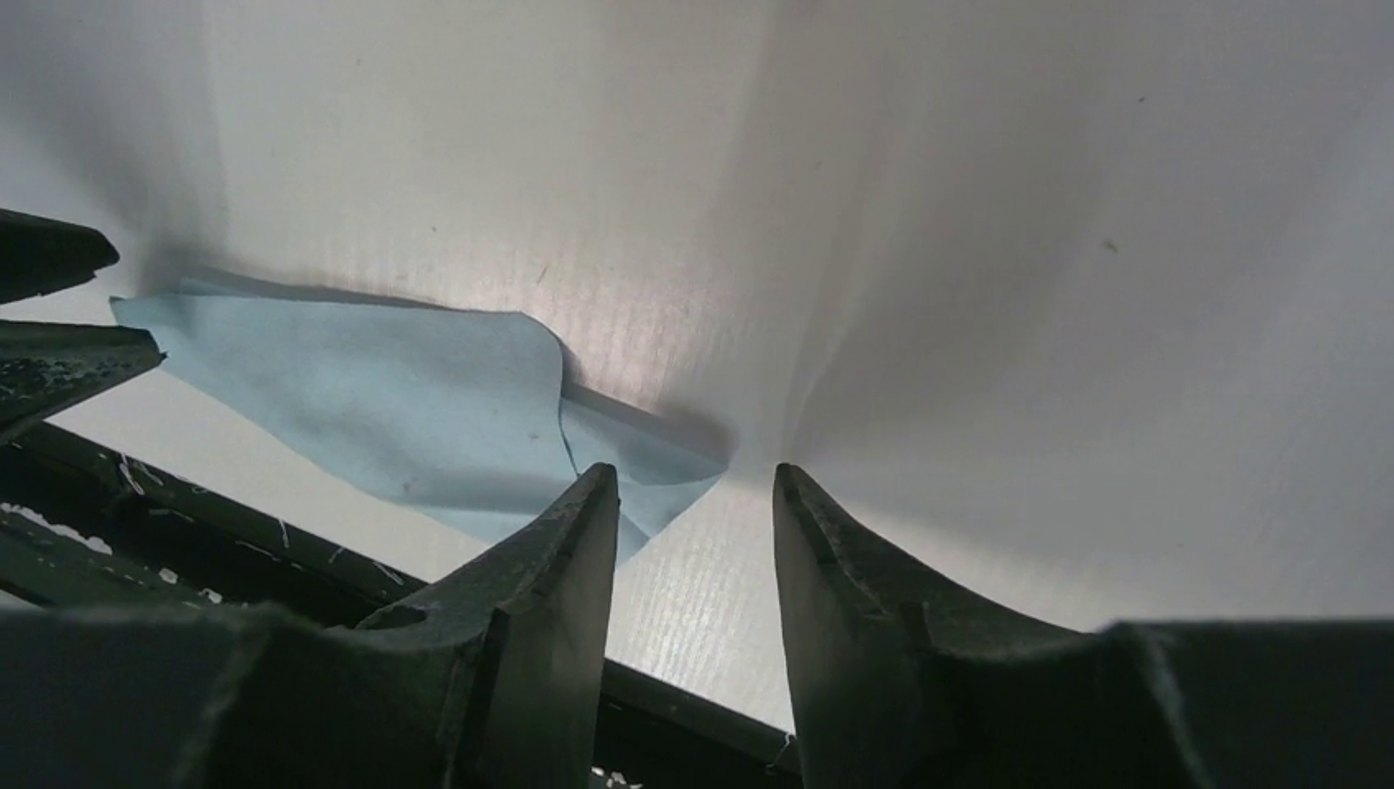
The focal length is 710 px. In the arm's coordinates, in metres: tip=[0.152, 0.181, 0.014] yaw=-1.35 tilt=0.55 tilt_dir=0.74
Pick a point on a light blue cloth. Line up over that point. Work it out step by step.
Light blue cloth: pixel (408, 393)
Where the gripper would land: (708, 451)
Gap right in the picture ≈ -0.078 m
Gap up in the picture ≈ 0.005 m
Picture right, in the arm's axes = (cos(yaw), sin(yaw)) = (cos(-1.35), sin(-1.35)) = (0.219, -0.976)
Picture up, in the arm's axes = (-sin(yaw), cos(yaw)) = (0.976, 0.219)
Move = gap right × picture right + gap up × picture up = -0.078 × (0.219, -0.976) + 0.005 × (0.976, 0.219) = (-0.012, 0.077) m
New position = tip + move = (0.152, 0.181) + (-0.012, 0.077) = (0.140, 0.258) m
Length of the move = √((-0.012)² + 0.077²) = 0.078 m
Lined up before moving (within 0.02 m)? 0.078 ≥ 0.02, so no
